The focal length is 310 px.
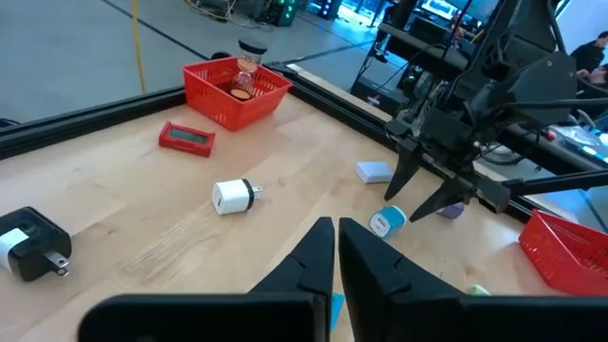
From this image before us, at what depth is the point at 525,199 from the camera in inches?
22.90

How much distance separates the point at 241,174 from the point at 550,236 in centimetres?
43.2

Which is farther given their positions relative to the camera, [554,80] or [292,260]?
[554,80]

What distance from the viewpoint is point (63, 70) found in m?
1.914

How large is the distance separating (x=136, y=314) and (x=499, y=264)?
1.620ft

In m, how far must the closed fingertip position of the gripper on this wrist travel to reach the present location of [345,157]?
0.403

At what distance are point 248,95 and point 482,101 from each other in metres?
0.348

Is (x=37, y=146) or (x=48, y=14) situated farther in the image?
(x=48, y=14)

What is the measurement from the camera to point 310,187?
41.0 centimetres

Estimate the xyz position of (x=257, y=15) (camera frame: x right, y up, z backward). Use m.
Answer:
(-0.682, 2.236, -4.306)

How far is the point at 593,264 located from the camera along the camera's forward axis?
0.482m

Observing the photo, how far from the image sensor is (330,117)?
0.608m

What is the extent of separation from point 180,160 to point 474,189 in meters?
0.346

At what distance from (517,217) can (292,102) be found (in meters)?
0.463

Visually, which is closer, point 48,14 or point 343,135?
point 343,135

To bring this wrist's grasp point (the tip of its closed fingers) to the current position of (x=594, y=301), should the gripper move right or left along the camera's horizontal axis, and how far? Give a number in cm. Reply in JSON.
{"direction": "right", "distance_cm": 2.3}

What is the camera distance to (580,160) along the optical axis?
0.761m

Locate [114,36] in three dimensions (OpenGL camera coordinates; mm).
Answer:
(-1596, 1149, -2535)

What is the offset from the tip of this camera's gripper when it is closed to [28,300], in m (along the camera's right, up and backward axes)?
(-0.195, -0.065, -0.094)

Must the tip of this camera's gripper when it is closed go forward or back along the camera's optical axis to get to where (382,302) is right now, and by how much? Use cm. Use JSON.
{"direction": "back", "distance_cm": 4.7}

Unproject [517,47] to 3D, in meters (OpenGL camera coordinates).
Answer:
(0.262, 0.158, -0.379)

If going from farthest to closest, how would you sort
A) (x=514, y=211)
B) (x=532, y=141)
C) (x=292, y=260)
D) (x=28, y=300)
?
(x=532, y=141), (x=514, y=211), (x=28, y=300), (x=292, y=260)

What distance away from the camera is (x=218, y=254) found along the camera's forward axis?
0.927 feet

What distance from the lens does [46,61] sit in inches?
75.78

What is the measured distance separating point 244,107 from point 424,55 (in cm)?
68.3

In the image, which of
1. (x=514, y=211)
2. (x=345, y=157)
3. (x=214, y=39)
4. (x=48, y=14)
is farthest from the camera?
(x=214, y=39)

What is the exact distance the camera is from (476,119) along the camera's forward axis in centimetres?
34.9
